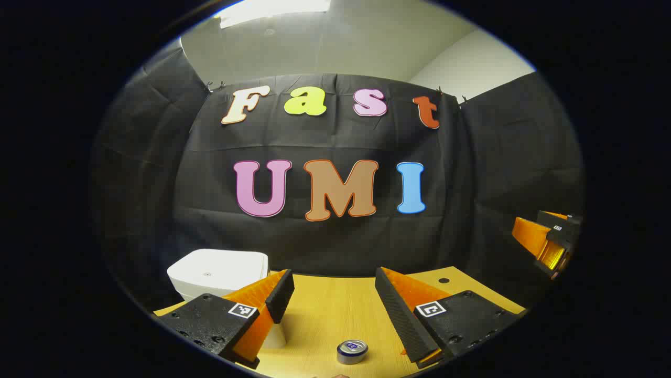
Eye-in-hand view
what depth is pixel (313,274) at
(in mm) Answer in JSON.
=> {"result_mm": 695}
Pixel (341,314) vs pixel (435,217), which is nearer the lens? Answer in JSON.
=> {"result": "pixel (341,314)"}
In terms of distance to the camera, which is greater: pixel (278,70) or pixel (338,82)? Answer in JSON.
=> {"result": "pixel (278,70)"}
